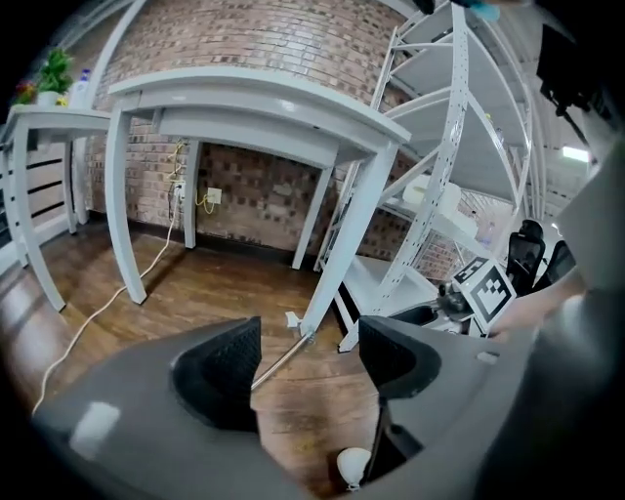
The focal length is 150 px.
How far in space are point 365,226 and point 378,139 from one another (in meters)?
0.216

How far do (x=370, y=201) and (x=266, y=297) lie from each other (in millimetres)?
634

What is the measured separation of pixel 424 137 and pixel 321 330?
1.083 m

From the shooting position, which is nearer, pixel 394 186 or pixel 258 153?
pixel 394 186

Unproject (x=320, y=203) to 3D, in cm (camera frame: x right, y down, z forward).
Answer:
(4.8, -25.4, 82.7)

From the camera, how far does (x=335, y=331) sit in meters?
0.628

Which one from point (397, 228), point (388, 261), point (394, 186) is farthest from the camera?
point (388, 261)

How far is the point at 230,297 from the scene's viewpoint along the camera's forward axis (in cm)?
62.1

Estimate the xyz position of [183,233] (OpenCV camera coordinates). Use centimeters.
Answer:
(-86.6, -9.3, 80.0)

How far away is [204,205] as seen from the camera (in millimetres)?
767

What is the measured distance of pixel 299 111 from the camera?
0.237m

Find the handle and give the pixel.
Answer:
(277, 359)

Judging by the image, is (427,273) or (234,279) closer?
(234,279)

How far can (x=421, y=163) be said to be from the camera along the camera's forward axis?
335 mm

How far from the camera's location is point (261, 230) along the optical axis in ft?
2.995

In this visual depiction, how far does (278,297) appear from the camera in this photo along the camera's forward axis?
0.729m

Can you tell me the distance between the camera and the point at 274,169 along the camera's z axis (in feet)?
2.520

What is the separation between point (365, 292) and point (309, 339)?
33.4 centimetres
